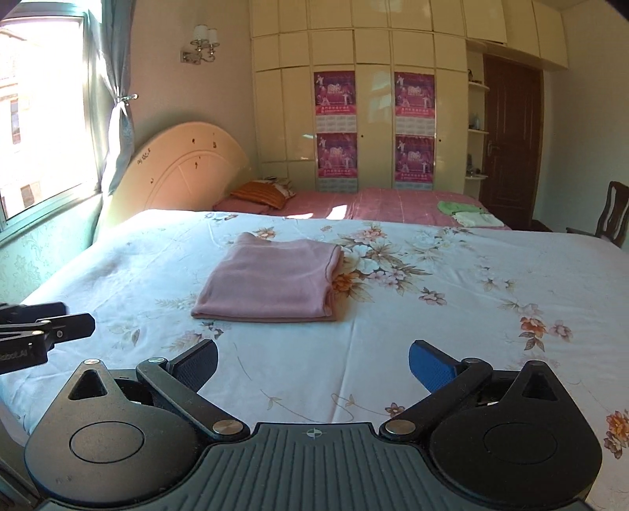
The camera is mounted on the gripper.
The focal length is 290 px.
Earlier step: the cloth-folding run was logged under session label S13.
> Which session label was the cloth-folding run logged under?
It was logged under session label S13.
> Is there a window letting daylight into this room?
Yes, bright daylight is coming in through a window on the left.
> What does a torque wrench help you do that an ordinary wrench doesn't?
It lets you tighten a bolt to a specific, set amount of turning force.
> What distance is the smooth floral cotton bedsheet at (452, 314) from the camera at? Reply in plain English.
Seen from the camera, the smooth floral cotton bedsheet at (452, 314) lies at a depth of 0.46 m.
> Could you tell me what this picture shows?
A robot gripper faces a bed with a floral white sheet and a folded pink cloth on it, in a bedroom with cream cabinets, a window and a dark door.
